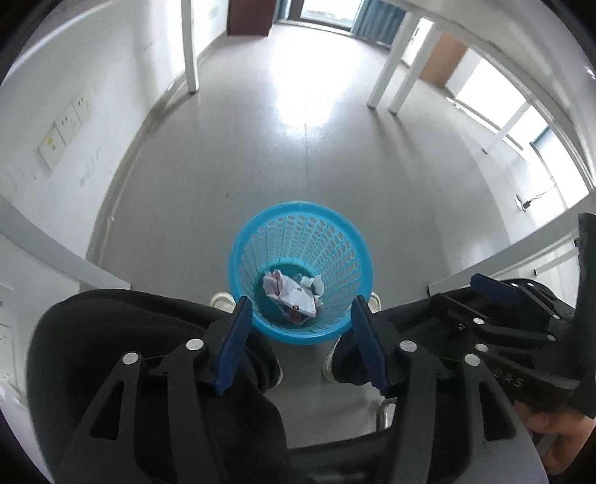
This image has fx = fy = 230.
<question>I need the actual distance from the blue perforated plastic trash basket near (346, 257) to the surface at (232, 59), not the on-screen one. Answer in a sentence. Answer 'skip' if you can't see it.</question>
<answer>Measured point to point, the blue perforated plastic trash basket near (346, 257) and the surface at (232, 59) are 164.7 centimetres apart.</answer>
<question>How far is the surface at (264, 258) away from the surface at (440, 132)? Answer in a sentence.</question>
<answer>The 3D distance between the surface at (264, 258) and the surface at (440, 132) comes to 147.9 centimetres.</answer>
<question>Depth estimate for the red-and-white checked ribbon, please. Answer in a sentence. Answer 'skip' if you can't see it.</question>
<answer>skip</answer>
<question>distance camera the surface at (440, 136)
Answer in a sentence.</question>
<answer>From where the picture was taken, the surface at (440, 136) is about 120.0 centimetres away.</answer>
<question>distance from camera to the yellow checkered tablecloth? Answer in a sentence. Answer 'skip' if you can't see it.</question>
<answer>skip</answer>
